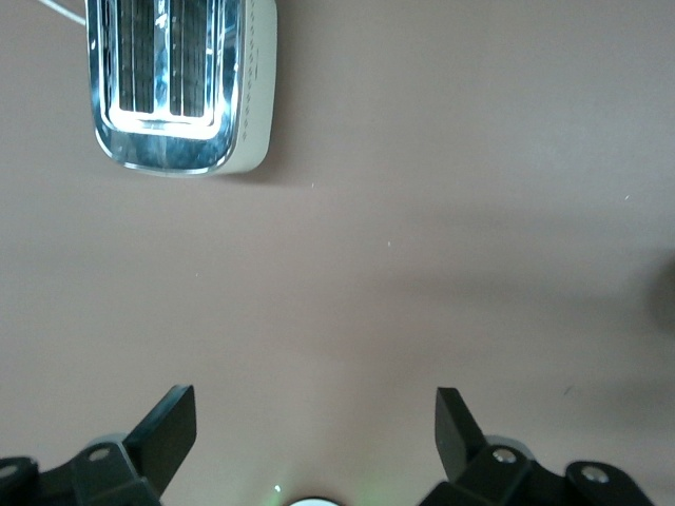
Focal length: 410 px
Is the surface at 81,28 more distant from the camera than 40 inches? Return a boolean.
false

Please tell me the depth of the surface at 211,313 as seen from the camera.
approximately 64.2 centimeters

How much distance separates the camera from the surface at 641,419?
approximately 65.1 centimeters

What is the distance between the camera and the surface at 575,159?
approximately 56.4 centimeters

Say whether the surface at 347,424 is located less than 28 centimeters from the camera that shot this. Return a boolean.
false

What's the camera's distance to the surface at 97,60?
approximately 39.9 centimeters

